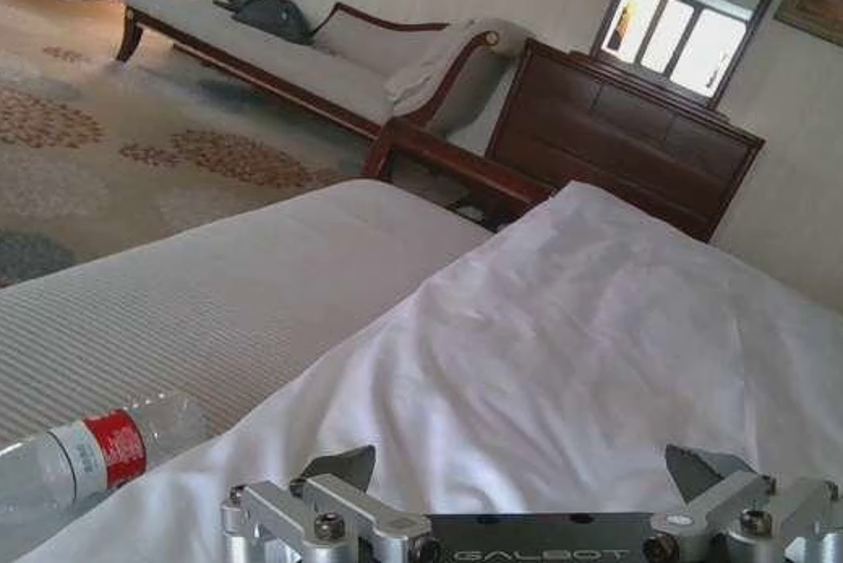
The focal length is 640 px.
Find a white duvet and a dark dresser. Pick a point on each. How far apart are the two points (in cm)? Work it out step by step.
White duvet: pixel (590, 339), depth ≈ 81.0 cm
Dark dresser: pixel (579, 120), depth ≈ 298.7 cm
Gap in the image plane ≈ 97.5 cm
Depth gap = 298.7 - 81.0 = 217.7 cm
Distance = √(gap in the image plane² + depth gap²) = √(97.5² + 217.7²) = 238.5 cm
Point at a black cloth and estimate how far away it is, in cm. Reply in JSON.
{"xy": [266, 12], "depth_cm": 335.5}
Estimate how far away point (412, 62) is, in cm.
313.3
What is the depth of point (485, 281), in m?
0.88
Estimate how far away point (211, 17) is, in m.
3.10
